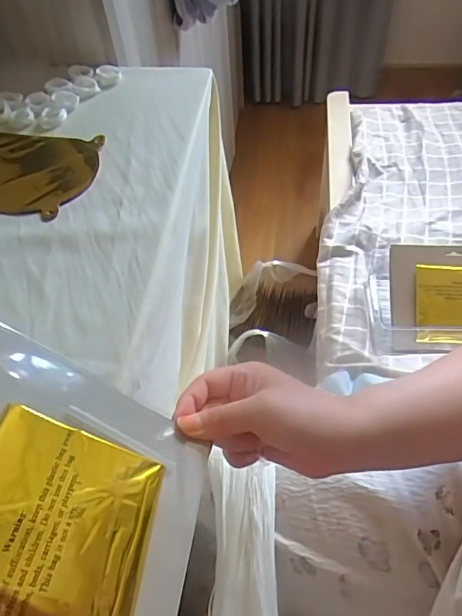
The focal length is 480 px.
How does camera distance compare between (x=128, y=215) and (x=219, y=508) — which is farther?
(x=219, y=508)

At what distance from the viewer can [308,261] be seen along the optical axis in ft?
5.03

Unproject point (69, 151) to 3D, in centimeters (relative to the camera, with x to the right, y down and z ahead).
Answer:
(-16.4, -16.0, 47.6)

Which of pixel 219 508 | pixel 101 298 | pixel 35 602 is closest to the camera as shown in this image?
pixel 35 602

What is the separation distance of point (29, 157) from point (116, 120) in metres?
0.10

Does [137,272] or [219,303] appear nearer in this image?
[137,272]

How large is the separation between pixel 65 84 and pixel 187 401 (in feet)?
1.41

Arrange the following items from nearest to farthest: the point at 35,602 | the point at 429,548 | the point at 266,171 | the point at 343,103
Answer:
the point at 35,602
the point at 429,548
the point at 343,103
the point at 266,171

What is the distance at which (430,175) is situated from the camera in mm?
975

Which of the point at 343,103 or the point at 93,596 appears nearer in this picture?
the point at 93,596

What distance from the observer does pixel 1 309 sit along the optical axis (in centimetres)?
36.1

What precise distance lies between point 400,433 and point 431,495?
124 millimetres

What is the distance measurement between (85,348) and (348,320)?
50.1 cm

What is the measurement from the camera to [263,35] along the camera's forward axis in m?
1.59

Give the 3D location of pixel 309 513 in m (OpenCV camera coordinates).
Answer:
(0.073, 0.193, 0.455)

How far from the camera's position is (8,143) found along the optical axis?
1.638 feet

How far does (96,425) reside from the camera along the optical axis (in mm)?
294

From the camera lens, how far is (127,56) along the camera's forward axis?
24.37 inches

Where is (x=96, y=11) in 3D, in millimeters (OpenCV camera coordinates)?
(-157, -347, 542)

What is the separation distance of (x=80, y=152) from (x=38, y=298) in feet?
0.60

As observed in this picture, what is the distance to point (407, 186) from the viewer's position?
95.6cm

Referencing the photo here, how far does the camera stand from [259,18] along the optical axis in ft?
4.76

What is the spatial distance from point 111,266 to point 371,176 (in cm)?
73.5
